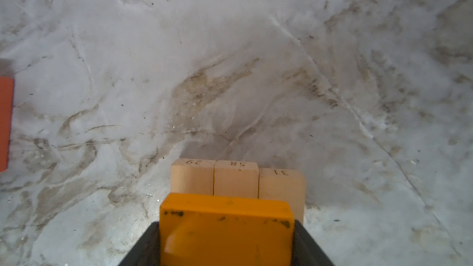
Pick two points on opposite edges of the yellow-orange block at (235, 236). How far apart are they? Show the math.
True size: about 5.5 cm
Endpoints: (160, 231), (292, 241)
Apparent size = sqrt((292 - 160)^2 + (241 - 231)^2) = 132 px
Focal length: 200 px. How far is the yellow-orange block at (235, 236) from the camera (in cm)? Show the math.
Depth = focal length * true size / apparent size = 200 * 5.5 / 132 = 8.3 cm
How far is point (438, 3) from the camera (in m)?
0.11
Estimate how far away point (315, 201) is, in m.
0.12
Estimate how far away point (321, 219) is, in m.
0.12
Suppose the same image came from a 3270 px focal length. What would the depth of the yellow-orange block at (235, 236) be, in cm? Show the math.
Depth = focal length * true size / apparent size = 3270 * 5.5 / 132 = 136.2 cm
